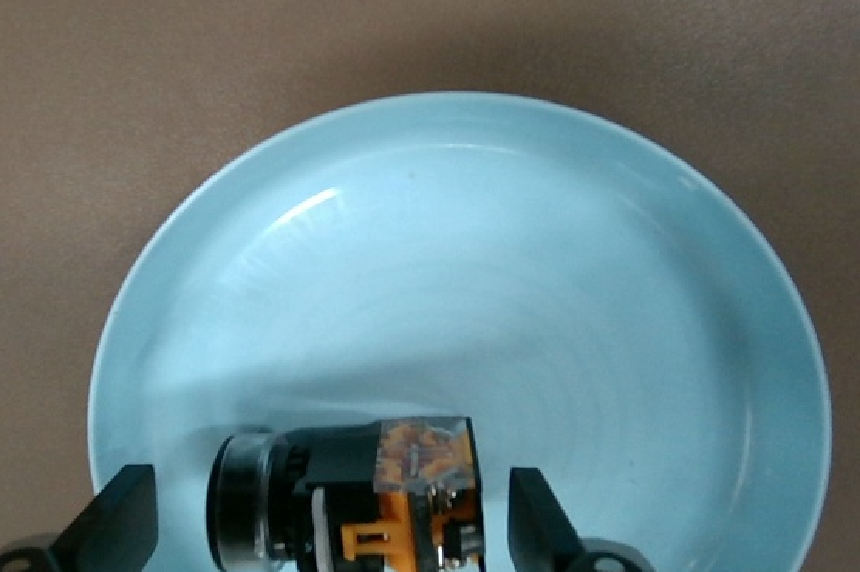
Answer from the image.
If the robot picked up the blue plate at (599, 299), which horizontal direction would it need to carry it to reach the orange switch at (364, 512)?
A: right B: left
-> B
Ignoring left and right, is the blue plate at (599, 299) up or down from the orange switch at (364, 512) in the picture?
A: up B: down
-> A
